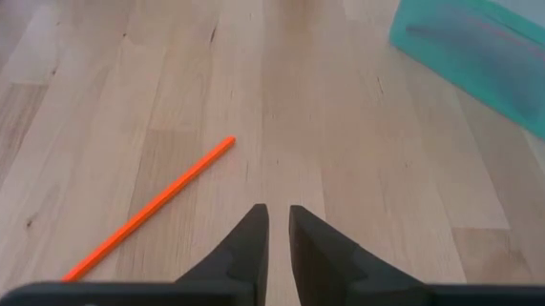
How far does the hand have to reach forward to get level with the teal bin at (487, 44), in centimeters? roughly 19 cm
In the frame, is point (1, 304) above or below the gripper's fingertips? below
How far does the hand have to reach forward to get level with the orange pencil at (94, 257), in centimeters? roughly 7 cm
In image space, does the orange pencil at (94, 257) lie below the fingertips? yes
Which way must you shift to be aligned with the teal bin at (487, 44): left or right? right
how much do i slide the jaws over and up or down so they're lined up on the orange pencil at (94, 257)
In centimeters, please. left by 11 cm / down by 7 cm
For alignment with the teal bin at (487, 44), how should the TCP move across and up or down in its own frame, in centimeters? right by 19 cm / up by 6 cm
